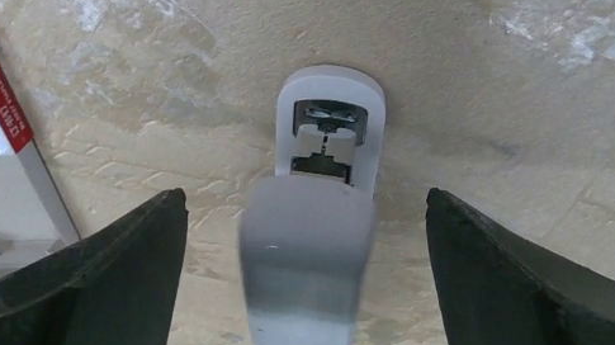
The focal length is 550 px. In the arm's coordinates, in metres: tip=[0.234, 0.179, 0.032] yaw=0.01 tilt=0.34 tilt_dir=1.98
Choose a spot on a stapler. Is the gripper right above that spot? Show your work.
Stapler: pixel (308, 288)
Going straight down, the gripper lands at: (302, 233)
Error right in the image ≈ 0.005 m
Error up in the image ≈ 0.004 m
Image right, in the arm's axes = (cos(yaw), sin(yaw)) = (cos(0.01), sin(0.01)) = (1.000, 0.010)
Image up, in the arm's axes = (-sin(yaw), cos(yaw)) = (-0.010, 1.000)
Move = error right × image right + error up × image up = 0.005 × (1.000, 0.010) + 0.004 × (-0.010, 1.000) = (0.005, 0.004) m
Goal = tip + move = (0.234, 0.179) + (0.005, 0.004) = (0.239, 0.183) m
Distance to move = √(0.005² + 0.004²) = 0.006 m
Lined up (within 0.02 m)? 0.006 < 0.02, so yes
